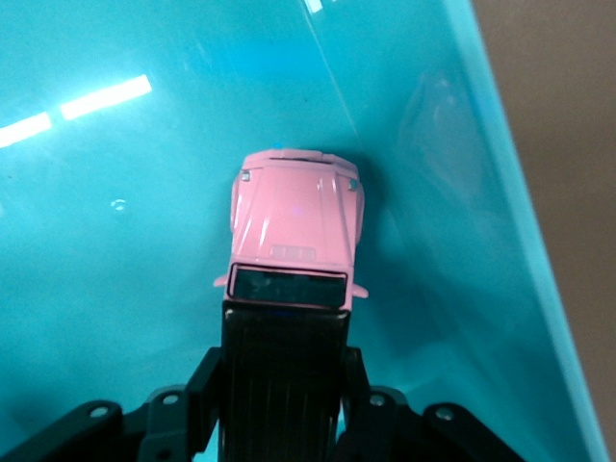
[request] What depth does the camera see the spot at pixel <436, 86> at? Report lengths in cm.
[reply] ~8.3 centimeters
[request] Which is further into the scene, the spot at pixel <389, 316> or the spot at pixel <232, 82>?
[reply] the spot at pixel <389, 316>
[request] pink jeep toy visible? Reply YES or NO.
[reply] YES
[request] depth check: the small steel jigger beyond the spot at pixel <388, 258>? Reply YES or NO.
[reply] not visible
